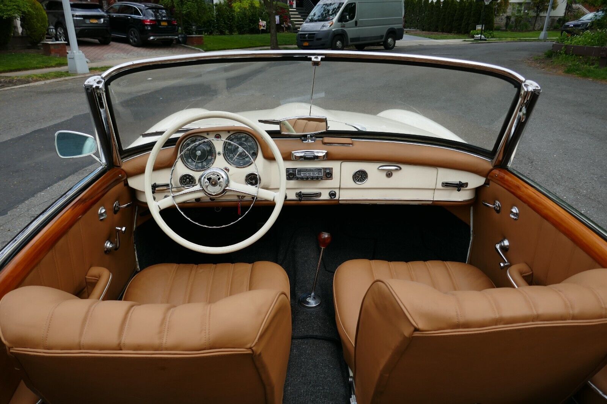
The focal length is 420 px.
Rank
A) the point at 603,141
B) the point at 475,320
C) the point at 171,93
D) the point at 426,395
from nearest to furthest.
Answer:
the point at 475,320 → the point at 426,395 → the point at 171,93 → the point at 603,141

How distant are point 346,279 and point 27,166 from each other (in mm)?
4561

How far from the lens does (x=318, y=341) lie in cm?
235

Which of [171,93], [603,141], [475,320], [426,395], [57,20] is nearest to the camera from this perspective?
[475,320]

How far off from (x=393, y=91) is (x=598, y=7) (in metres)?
13.7

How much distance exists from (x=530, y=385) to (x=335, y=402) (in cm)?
95

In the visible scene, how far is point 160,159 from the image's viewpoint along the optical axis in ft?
7.74

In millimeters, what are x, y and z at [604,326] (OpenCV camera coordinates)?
(778, 321, 1092)

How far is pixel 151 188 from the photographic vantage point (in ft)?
6.88

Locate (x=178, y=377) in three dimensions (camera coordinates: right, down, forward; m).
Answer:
(-0.31, 0.44, 1.05)

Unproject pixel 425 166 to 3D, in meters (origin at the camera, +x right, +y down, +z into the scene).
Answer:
(0.74, -0.21, 2.57)

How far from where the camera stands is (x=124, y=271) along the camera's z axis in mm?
2486

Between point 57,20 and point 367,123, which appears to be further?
point 57,20

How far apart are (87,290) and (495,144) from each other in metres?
2.30

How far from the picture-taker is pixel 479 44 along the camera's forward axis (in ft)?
63.5

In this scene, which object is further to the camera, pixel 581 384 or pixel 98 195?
pixel 98 195

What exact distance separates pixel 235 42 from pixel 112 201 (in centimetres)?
1556

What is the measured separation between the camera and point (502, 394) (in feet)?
4.09

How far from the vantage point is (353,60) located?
7.79ft

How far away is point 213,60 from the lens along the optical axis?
2.35 m

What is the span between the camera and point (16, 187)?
446cm

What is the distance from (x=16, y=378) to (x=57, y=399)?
0.39 meters

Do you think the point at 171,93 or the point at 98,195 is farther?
the point at 171,93
